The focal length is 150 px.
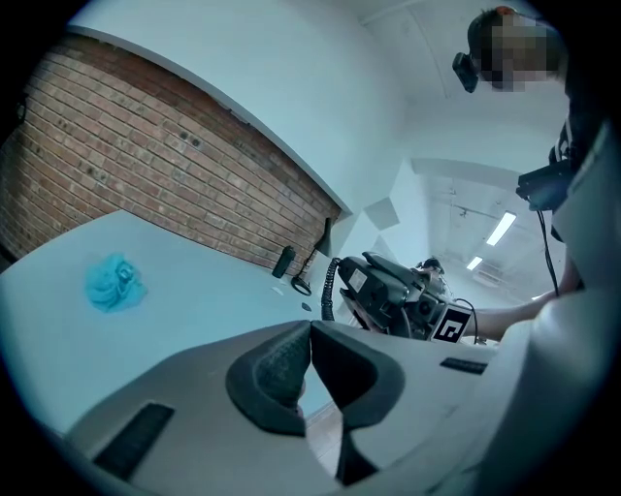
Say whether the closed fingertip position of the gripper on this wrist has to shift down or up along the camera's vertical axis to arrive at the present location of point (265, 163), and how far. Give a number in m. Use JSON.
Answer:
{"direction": "up", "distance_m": 0.506}

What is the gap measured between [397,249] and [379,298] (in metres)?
2.08

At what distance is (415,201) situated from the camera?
6.083ft

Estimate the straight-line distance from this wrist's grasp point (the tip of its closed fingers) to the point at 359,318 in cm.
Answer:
13.3

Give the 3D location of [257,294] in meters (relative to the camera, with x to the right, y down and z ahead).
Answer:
(-0.212, 0.208, 0.576)

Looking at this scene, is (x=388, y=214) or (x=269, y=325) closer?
(x=269, y=325)

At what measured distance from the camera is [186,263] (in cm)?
45.4

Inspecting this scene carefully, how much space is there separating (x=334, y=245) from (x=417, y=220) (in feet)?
6.28

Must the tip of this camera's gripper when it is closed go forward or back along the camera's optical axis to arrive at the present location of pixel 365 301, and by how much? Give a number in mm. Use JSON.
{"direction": "forward", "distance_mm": 56}

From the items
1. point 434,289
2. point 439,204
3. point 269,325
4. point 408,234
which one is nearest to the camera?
point 434,289

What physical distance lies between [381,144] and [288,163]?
2.805ft

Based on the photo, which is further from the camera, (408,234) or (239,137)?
(408,234)

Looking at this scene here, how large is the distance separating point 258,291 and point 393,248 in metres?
1.79

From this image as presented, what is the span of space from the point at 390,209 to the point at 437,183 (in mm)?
1998

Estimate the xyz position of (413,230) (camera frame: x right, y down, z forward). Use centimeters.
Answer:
(171.7, -23.3, 208.4)

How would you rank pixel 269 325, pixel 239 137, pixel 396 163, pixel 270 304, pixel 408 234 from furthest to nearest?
pixel 408 234 > pixel 396 163 > pixel 239 137 > pixel 270 304 > pixel 269 325

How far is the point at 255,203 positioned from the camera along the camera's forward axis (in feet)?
2.59

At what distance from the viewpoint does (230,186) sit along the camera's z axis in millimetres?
678

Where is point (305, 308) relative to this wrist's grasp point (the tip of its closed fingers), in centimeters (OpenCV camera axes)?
(-2.4, 26.4, 57.6)

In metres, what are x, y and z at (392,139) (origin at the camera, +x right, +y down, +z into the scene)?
(0.790, -0.994, 1.089)

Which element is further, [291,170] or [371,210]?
[371,210]

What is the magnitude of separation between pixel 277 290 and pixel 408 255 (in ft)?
8.18

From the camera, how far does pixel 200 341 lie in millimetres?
232

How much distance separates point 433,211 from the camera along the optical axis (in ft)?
8.52

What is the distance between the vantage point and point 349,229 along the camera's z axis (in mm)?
1082

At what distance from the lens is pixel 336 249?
3.595ft

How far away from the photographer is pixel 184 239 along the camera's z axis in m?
0.60
